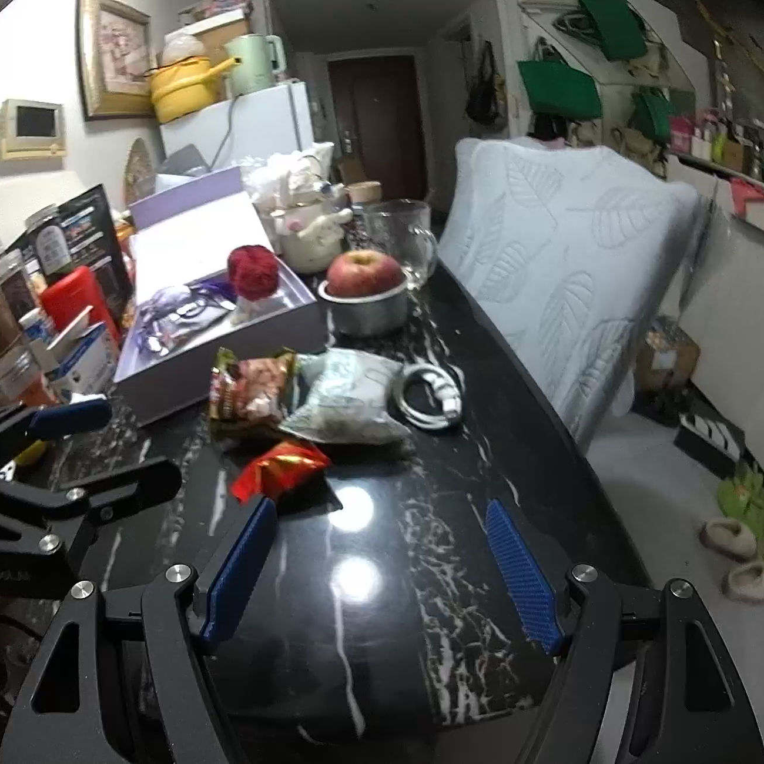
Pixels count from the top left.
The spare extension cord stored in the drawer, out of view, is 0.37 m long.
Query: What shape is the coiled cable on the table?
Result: A round ring
Query: For the open lilac box near (183, 374) and the brown packet near (251, 391), which is farther from the camera?
Result: the open lilac box
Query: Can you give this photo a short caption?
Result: Cluttered black marbled table indoors
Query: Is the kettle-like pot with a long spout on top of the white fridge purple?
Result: No, it's yellow.
Query: Is the metal bowl near (365, 317) nearer to the camera than the red packet near (284, 468), or the other way round?
Result: the red packet
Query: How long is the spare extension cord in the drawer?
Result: The spare extension cord is 0.37 m long.
Query: Quick check: how far is the red packet near (284, 468) from the brown packet near (251, 391)? In millimeters, please.
Result: approx. 70 mm
Query: What's the as-the-crow-flies distance from the metal bowl near (365, 317) to the red wool ball near (254, 274)? In millimeters, please.
Result: approx. 152 mm
